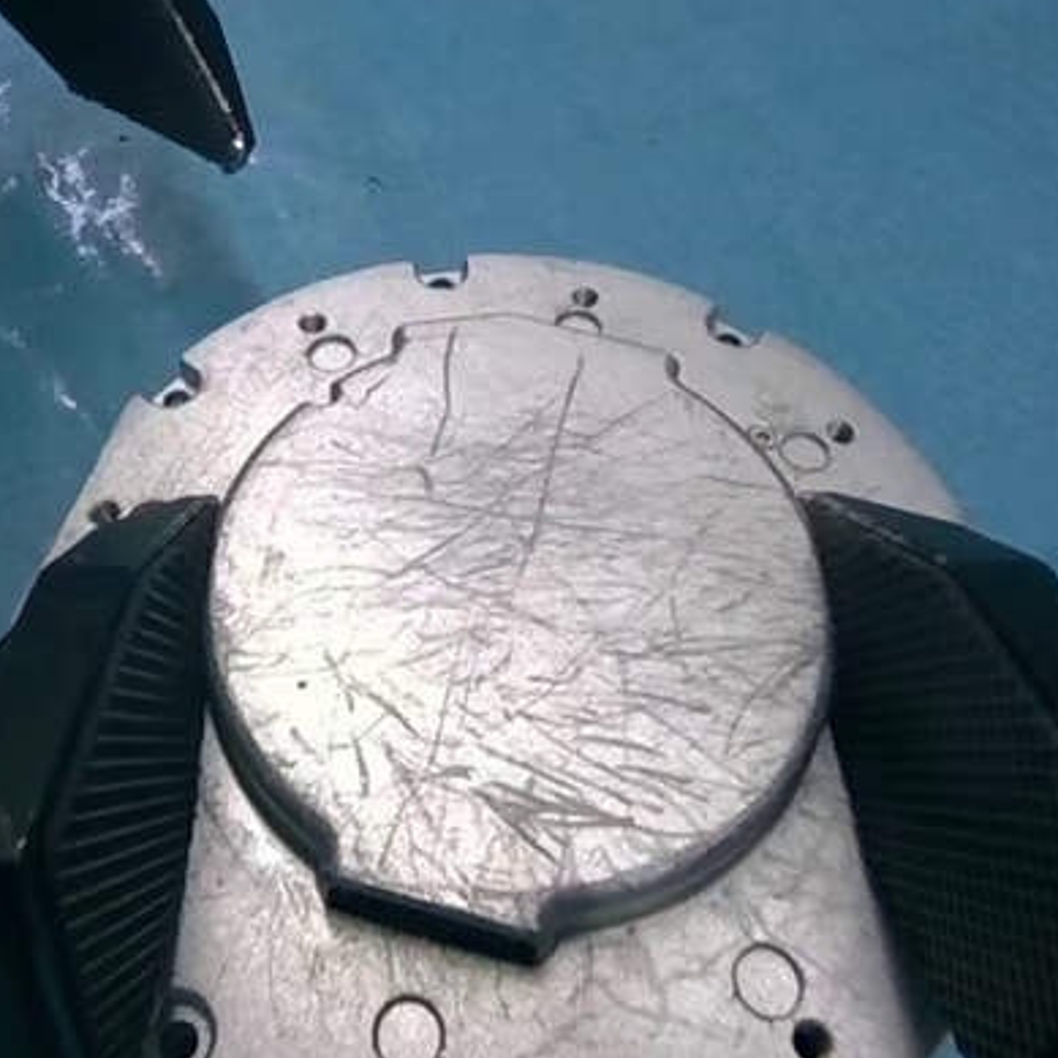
Q1. How wide is the central hub where the fingers would close on it? Report lengths in m.
A1. 0.056m

Q2. What distance separates the central hub from the camera? Report lengths in m.
A2. 0.093m

